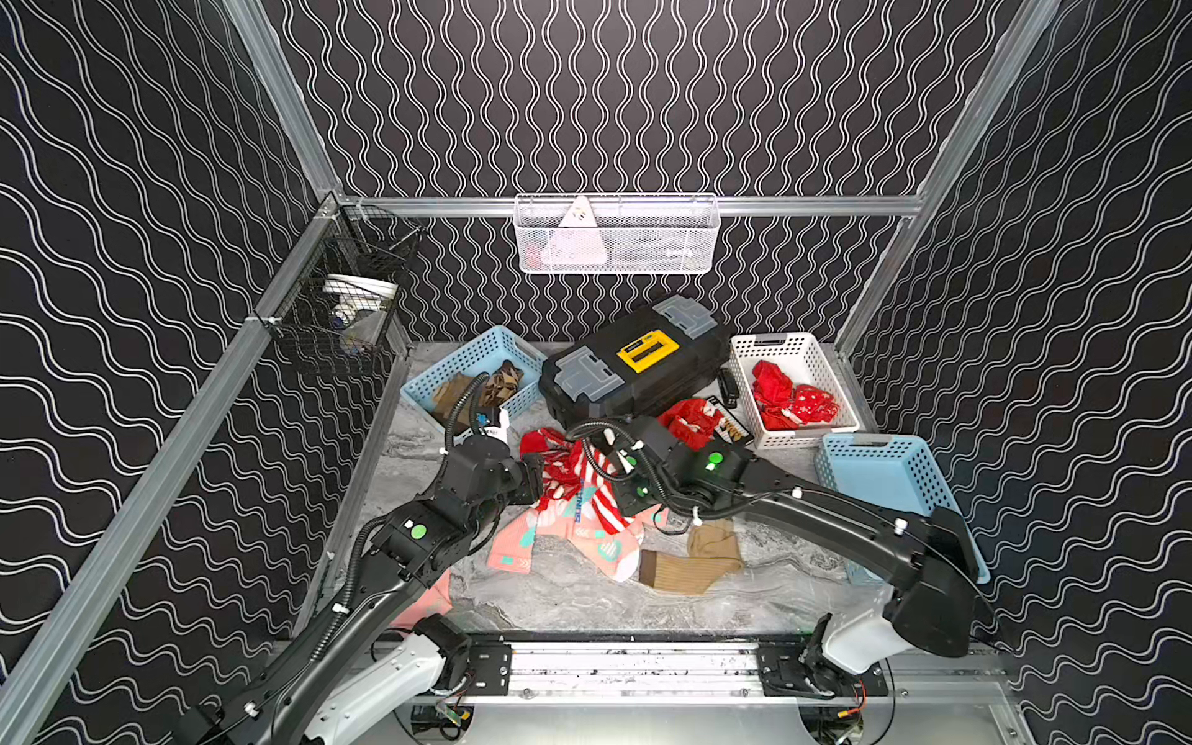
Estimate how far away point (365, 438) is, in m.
1.096
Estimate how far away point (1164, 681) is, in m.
0.532
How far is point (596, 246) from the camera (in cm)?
89.2
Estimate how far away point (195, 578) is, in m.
0.625
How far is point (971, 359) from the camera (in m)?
0.827
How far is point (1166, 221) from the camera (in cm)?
53.1
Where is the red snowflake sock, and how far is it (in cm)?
(814, 405), 102.5 cm
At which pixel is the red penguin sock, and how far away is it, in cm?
(773, 390), 103.1 cm
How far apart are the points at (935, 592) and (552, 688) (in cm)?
58.9
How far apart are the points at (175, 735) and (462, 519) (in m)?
0.283
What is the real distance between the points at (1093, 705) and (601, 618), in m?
0.680
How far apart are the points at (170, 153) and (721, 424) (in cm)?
100.6
